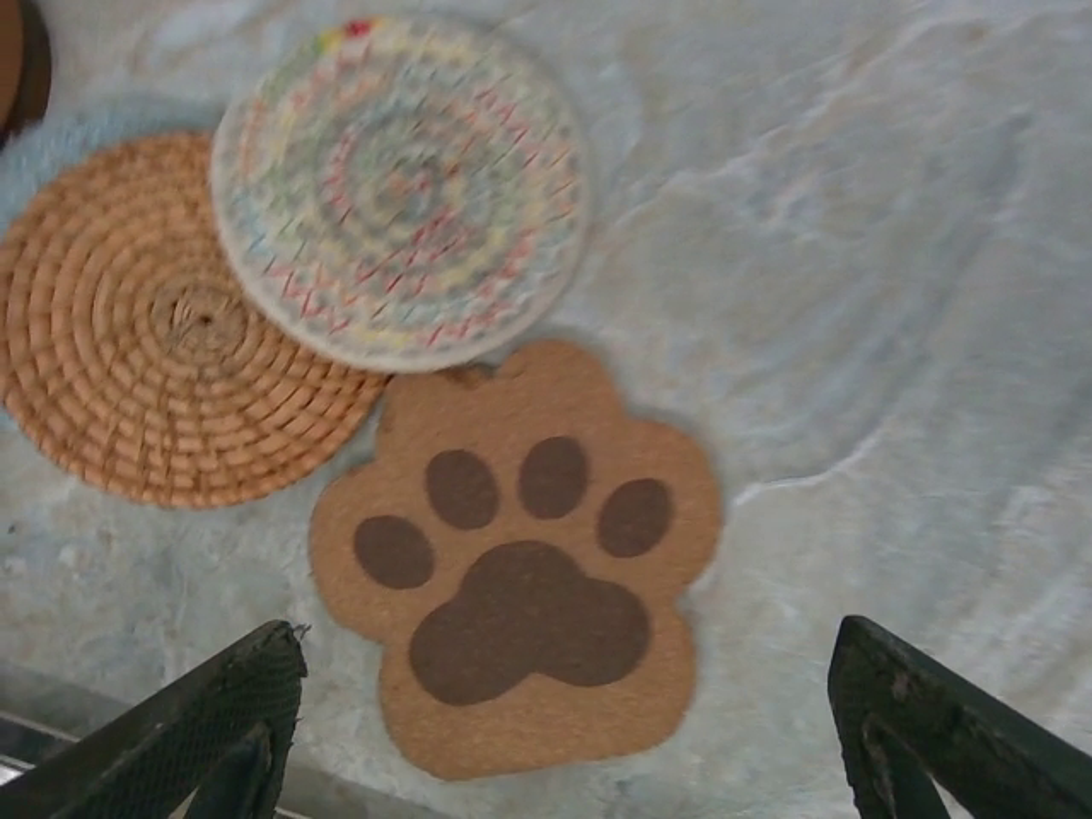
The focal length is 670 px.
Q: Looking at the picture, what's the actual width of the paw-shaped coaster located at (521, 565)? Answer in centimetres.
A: Measured across, the paw-shaped coaster located at (521, 565) comes to 11.6 cm.
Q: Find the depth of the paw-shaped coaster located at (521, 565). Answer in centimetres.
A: In this image, the depth of the paw-shaped coaster located at (521, 565) is roughly 19.1 cm.
